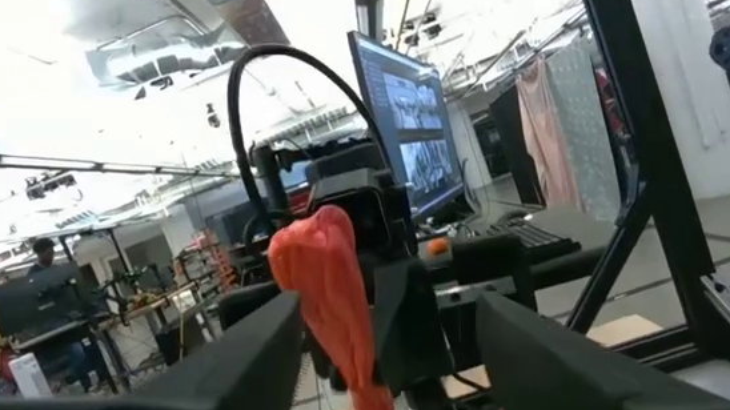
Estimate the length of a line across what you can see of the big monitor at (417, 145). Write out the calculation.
True size: about 39.0 cm
Edges: (390, 50), (436, 210)
Size in pixels = sqrt((436 - 390)^2 + (210 - 50)^2) = 166 px
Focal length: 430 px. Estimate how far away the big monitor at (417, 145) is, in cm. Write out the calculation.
Depth = focal length * true size / size in pixels = 430 * 39.0 / 166 = 101.0 cm
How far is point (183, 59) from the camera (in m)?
3.396
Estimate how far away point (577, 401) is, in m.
0.067
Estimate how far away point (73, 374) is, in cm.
346.0
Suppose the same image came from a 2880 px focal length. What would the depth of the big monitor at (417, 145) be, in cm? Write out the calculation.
Depth = focal length * true size / size in pixels = 2880 * 39.0 / 166 = 676.6 cm
